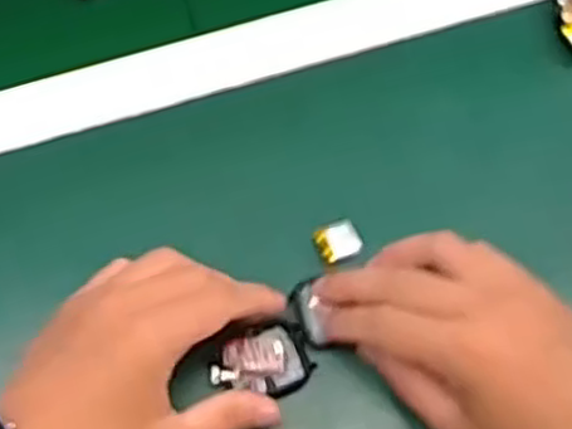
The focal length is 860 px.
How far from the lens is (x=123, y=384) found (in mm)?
368

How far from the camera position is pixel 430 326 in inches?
15.48

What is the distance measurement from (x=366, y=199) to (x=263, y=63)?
102mm

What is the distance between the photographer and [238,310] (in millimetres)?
397

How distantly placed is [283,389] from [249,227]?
11.1 centimetres

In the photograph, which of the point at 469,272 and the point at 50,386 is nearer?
the point at 50,386

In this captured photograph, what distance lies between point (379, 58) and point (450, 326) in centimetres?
19.1

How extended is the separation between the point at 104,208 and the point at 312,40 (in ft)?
0.531

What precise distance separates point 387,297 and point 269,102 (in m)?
0.152

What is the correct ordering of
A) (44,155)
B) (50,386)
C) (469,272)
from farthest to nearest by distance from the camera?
(44,155)
(469,272)
(50,386)

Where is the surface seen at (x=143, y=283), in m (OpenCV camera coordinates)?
(-0.067, 0.032, 0.396)

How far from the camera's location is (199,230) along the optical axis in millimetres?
503

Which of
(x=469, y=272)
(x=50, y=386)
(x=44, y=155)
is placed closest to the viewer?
(x=50, y=386)

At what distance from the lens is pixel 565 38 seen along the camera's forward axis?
51.8cm

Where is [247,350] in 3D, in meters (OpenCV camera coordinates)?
(-0.021, 0.067, 0.433)

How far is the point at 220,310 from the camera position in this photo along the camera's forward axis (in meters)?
0.392

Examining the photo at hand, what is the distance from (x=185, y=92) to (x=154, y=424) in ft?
0.703

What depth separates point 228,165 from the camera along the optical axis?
0.507m

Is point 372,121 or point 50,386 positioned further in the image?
point 372,121

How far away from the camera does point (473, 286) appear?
1.333ft

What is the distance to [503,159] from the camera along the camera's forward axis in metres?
0.513

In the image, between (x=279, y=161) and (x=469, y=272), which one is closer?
(x=469, y=272)

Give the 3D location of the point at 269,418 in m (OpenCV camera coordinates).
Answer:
(-0.009, 0.094, 0.404)
